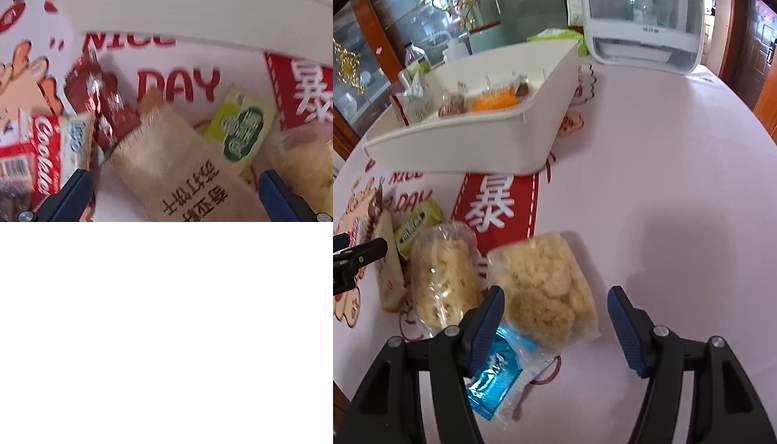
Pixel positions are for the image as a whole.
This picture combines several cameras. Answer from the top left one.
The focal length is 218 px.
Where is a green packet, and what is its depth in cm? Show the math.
Position in the image: (239, 131)
Edges: (213, 115), (262, 142)
Size in pixels = √((262 - 213)² + (142 - 115)²) = 56 px
Physical size ≈ 4.0 cm
Distance = focal length × physical size / size in pixels = 218 × 4.0 / 56 = 15.6 cm
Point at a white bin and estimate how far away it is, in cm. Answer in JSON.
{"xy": [209, 14], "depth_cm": 15.5}
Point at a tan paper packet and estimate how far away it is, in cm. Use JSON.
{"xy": [192, 191], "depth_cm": 12.3}
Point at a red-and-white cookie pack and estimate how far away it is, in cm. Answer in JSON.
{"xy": [32, 151], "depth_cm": 14.1}
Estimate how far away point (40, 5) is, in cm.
23.0
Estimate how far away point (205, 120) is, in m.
0.167
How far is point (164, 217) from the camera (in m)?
0.128
